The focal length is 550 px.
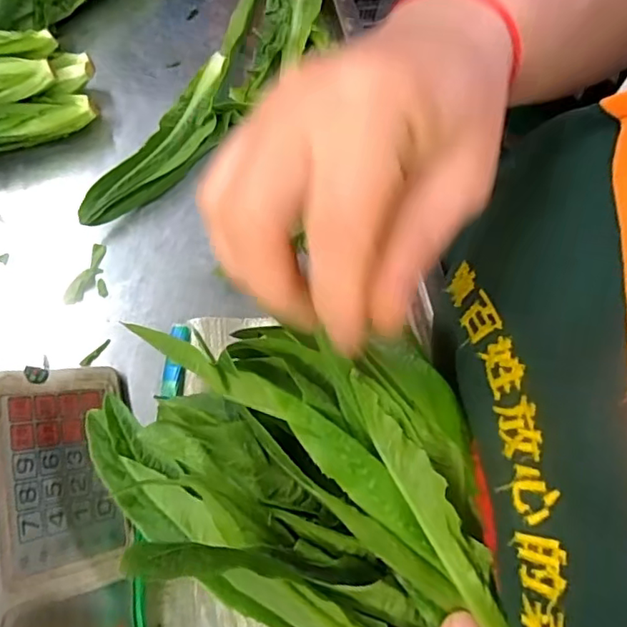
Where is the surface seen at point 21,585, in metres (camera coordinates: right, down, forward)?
(-0.162, 0.149, 0.298)

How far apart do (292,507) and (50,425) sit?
0.583 ft

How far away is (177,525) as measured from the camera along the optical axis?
0.899 feet

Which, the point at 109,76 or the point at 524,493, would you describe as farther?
the point at 109,76

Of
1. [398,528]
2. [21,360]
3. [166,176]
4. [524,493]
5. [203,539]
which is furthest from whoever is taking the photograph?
[166,176]

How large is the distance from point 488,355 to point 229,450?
0.12 metres

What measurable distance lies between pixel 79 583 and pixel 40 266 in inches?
9.38

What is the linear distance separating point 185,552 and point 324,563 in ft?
0.24

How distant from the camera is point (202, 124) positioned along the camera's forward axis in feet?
1.54

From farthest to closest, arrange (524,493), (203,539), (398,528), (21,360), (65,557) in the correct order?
(21,360) → (65,557) → (203,539) → (398,528) → (524,493)

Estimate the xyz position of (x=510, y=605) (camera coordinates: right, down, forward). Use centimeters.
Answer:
(7.4, 11.1, 23.6)

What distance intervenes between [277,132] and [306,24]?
0.41 metres

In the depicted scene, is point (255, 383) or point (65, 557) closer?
point (255, 383)

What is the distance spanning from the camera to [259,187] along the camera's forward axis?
155mm

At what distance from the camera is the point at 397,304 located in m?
0.17

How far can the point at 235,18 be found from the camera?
20.00 inches

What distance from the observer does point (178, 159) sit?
18.00 inches

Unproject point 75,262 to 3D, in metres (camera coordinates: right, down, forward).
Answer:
(-0.197, -0.042, 0.429)

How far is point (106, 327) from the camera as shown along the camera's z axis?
41.4cm

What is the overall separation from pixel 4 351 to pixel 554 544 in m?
0.38

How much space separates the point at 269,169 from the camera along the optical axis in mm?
155

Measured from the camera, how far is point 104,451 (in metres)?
0.28

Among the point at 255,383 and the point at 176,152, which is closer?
the point at 255,383
